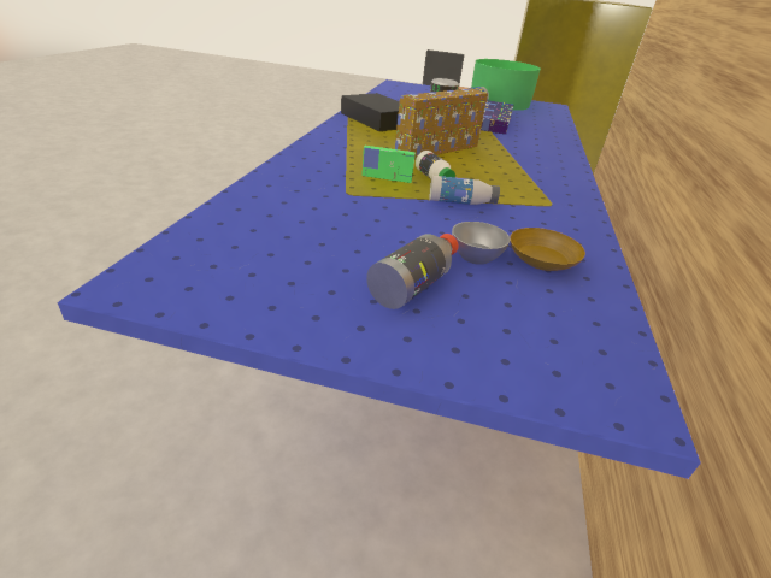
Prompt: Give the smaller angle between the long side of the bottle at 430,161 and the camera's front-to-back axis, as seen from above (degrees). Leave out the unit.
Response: 29

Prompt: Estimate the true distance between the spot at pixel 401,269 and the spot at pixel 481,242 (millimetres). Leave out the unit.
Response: 212

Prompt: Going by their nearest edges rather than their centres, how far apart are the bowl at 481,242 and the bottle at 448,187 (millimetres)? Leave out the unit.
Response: 123

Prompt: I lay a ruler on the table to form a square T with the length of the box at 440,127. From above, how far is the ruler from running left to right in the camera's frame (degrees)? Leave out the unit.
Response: 47

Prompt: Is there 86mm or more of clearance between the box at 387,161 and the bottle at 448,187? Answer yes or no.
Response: No

